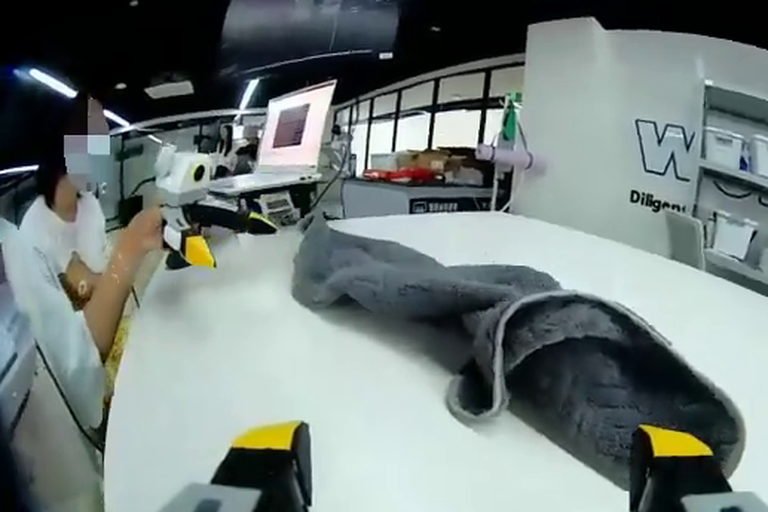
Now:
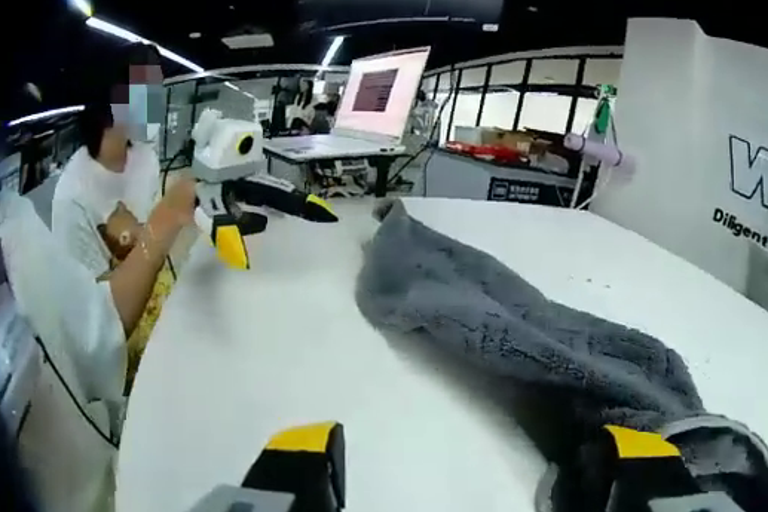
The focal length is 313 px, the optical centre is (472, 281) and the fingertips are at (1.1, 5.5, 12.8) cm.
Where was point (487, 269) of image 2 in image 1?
[394, 251]
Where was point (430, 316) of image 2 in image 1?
[347, 282]
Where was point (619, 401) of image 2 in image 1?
[490, 303]
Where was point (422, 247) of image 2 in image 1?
[341, 246]
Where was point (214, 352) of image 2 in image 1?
[182, 360]
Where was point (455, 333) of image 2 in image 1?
[365, 289]
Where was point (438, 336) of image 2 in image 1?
[355, 296]
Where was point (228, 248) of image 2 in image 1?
[197, 253]
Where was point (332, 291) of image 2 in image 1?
[273, 294]
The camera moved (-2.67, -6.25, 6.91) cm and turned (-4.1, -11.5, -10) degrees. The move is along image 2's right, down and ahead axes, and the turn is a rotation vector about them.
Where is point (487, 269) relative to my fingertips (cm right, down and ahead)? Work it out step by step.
Match in image 1: (394, 251)
Lens distortion: small
Without the rotation = (394, 251) rotated by (4.1, 11.5, 10) degrees = (466, 222)
Parallax in y = 222 - 269 = -47 px
Pixels from centre = 222 - 281 = -59 px
Depth = (focal length × move down - pixels from centre × move ahead) / parallax = (313 × (-6.25) - (-59) × 6.91) / (-47) = (-1956.25 - (-407.69)) / (-47) = -1548.56 / (-47) = 32.9 cm
Right of the camera = (x - centre x) × depth / focal length = (487 - 472) × 32.9 / 313 = 1.6 cm
Down from the camera = (y - centre y) × depth / focal length = (269 - 281) × 32.9 / 313 = -1.3 cm
Offset = (right, down, depth) - fingertips = (1.6, -1.3, 32.9) - (1.1, 5.5, 12.8) = (0.5, -6.8, 20.1) cm
Would the fingertips close on that exact spot? no
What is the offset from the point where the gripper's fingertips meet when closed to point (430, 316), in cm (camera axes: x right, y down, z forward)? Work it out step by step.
Match in image 1: (347, 282)
Lens distortion: small
Without the rotation = (347, 282) rotated by (4.1, 11.5, 10) degrees = (418, 245)
Parallax in y = 245 - 316 = -71 px
Pixels from centre = 245 - 281 = -36 px
Depth = (focal length × move down - pixels from centre × move ahead) / parallax = (313 × (-6.25) - (-36) × 6.91) / (-71) = (-1956.25 - (-248.76)) / (-71) = -1707.49 / (-71) = 24.0 cm
Right of the camera = (x - centre x) × depth / focal length = (430 - 472) × 24.0 / 313 = -3.2 cm
Down from the camera = (y - centre y) × depth / focal length = (316 - 281) × 24.0 / 313 = 2.7 cm
Offset = (right, down, depth) - fingertips = (-3.2, 2.7, 24.0) - (1.1, 5.5, 12.8) = (-4.3, -2.8, 11.2) cm
Would the fingertips close on that exact spot? no
